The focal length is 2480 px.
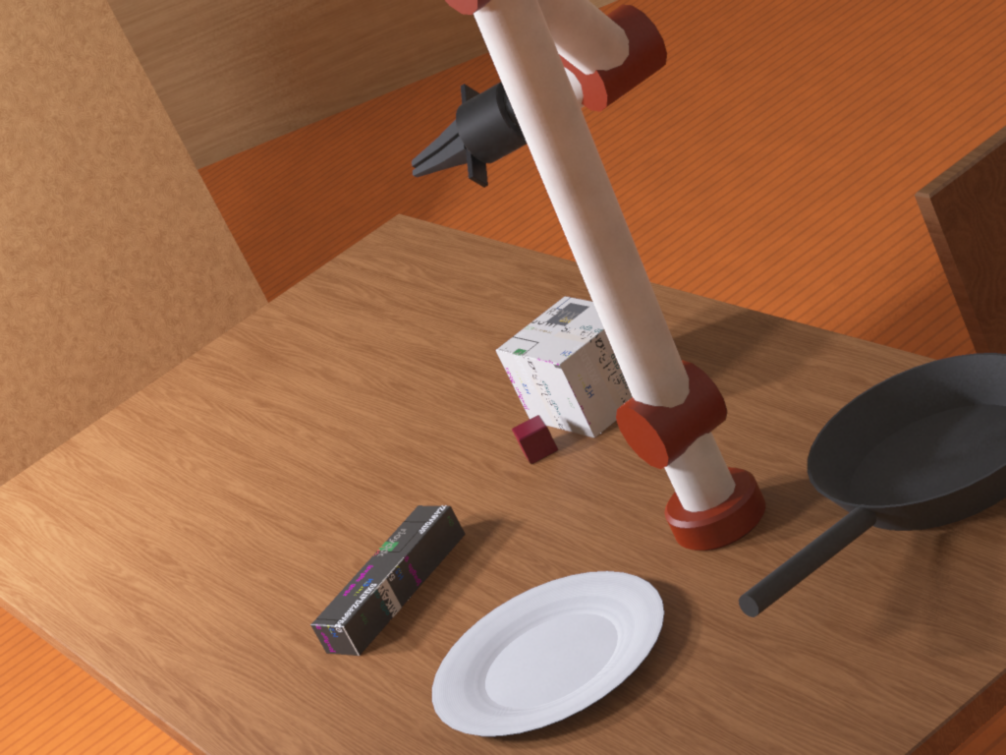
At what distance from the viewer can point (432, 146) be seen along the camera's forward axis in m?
2.454

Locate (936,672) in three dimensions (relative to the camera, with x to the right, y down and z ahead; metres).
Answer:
(0.358, 0.244, 2.048)

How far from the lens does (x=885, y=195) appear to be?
14.219 ft

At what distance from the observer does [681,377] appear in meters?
2.297

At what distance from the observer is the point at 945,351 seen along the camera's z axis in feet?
12.434

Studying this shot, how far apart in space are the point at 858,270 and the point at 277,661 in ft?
6.131

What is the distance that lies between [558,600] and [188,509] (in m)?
0.687

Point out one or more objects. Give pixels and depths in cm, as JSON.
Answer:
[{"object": "plate", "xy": [547, 653], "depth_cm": 231.5}, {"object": "box", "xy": [567, 369], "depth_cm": 260.7}]

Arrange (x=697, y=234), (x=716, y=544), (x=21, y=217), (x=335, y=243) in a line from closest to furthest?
(x=716, y=544), (x=21, y=217), (x=697, y=234), (x=335, y=243)

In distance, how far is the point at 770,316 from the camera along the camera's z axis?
2.710 metres

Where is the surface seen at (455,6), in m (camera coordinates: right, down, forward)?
(-0.040, -0.314, 2.102)

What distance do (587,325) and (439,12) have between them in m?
3.287

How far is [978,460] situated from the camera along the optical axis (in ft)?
7.498

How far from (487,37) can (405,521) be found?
2.109 feet

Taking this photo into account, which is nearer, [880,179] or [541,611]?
[541,611]

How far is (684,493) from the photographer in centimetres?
234.9

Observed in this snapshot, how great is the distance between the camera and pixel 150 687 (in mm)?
2587

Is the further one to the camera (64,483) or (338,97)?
(338,97)
